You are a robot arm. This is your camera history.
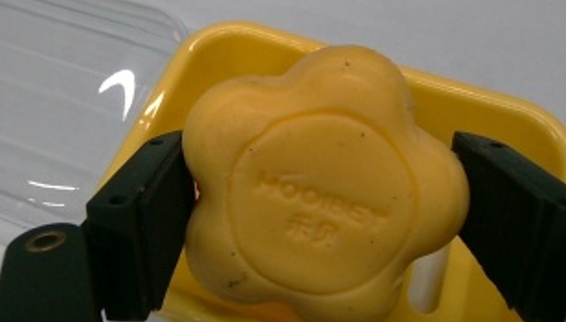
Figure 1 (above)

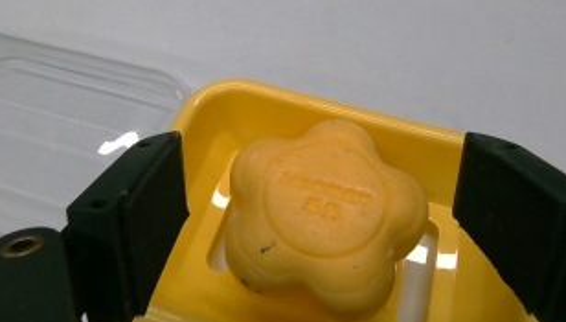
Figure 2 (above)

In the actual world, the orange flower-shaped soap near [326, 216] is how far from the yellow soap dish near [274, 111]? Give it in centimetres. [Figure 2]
Going straight from the orange flower-shaped soap near [326, 216] to the yellow soap dish near [274, 111] covers 5.4 centimetres.

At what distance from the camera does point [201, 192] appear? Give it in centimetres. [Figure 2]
Point [201, 192] sits 15.6 centimetres from the camera.

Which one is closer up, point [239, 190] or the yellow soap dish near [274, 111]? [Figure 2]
Comparing point [239, 190] with the yellow soap dish near [274, 111], the nearer to the camera is point [239, 190].

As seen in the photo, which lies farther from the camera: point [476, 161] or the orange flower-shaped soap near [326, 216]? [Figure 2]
Between point [476, 161] and the orange flower-shaped soap near [326, 216], the object deeper in the scene is the orange flower-shaped soap near [326, 216].

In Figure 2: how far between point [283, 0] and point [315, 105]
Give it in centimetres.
Measured in 3D, the distance from point [283, 0] to point [315, 105] is 11.1 centimetres.

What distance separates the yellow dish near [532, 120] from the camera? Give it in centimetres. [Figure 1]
In camera coordinates, the yellow dish near [532, 120] has a depth of 11.9 centimetres.

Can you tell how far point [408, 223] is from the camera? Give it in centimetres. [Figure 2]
The range from the camera to point [408, 223] is 11.8 centimetres.

